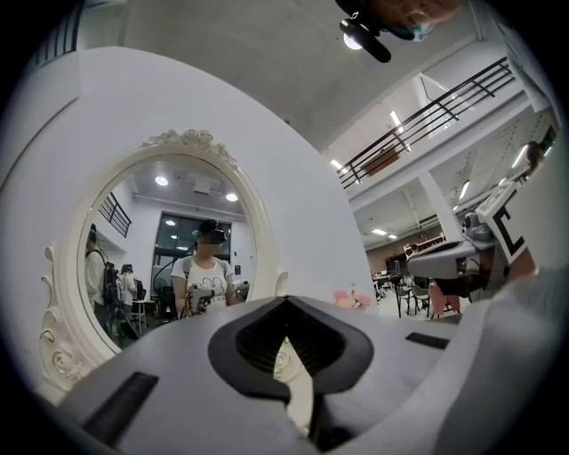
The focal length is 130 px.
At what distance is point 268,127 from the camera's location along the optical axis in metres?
0.750

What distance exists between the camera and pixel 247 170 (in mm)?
462

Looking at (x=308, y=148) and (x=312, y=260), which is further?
(x=308, y=148)

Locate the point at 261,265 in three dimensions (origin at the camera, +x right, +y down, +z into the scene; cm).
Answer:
(-6.2, 10.0, 34.6)

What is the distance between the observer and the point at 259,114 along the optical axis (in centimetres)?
77.4

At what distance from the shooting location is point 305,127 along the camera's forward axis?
12.683 feet

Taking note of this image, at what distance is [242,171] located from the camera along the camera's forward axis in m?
0.414

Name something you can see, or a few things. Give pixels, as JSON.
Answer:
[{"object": "mirror", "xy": [169, 266]}]

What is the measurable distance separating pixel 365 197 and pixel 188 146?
336.0 centimetres

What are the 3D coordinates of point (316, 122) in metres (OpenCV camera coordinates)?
(1.000, -3.432, 3.645)

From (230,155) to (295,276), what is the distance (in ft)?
1.583

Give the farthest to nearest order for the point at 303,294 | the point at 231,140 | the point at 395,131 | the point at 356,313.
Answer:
the point at 395,131 > the point at 231,140 > the point at 303,294 > the point at 356,313

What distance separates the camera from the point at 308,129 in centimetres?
390.7

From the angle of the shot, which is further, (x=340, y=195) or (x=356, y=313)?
(x=340, y=195)

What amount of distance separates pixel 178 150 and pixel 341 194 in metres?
1.095

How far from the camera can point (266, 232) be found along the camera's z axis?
386mm

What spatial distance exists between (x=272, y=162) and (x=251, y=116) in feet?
1.367

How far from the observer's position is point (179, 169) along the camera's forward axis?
334 mm
